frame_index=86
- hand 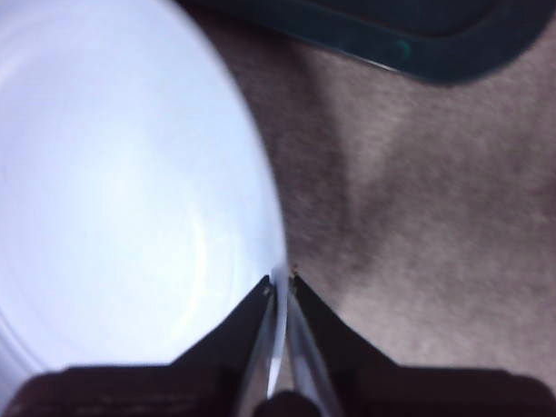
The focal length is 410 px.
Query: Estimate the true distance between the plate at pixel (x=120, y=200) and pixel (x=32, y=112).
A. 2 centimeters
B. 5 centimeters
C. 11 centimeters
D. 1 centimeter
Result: B.
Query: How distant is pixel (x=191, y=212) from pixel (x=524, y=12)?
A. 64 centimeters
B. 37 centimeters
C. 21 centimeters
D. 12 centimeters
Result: D.
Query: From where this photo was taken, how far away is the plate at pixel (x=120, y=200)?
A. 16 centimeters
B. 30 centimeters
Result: A.
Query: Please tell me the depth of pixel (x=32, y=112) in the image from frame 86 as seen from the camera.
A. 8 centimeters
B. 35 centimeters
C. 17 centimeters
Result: C.
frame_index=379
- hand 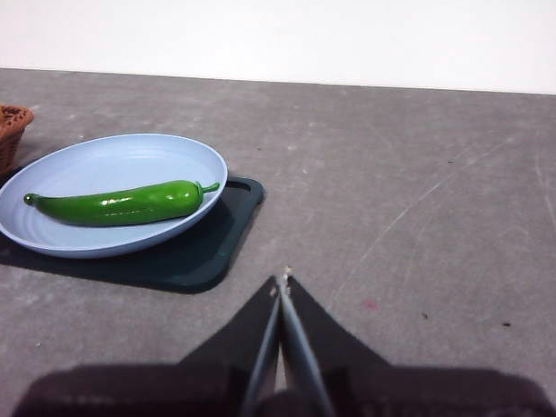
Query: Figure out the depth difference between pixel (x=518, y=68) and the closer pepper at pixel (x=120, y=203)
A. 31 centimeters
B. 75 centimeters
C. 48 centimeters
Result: A.
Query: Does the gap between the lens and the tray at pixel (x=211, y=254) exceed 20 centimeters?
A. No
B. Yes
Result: B.
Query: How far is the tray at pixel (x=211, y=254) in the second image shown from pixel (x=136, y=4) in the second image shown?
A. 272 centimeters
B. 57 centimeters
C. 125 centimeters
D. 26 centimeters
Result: B.
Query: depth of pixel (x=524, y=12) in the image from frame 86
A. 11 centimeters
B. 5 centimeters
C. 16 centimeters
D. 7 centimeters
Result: A.
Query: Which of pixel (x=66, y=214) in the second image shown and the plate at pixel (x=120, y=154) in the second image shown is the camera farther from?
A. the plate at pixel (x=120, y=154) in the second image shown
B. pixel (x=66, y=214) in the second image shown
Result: A.
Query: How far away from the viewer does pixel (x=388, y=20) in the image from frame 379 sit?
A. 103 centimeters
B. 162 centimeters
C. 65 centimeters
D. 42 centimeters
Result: C.
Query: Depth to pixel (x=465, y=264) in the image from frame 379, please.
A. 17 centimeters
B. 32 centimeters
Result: B.
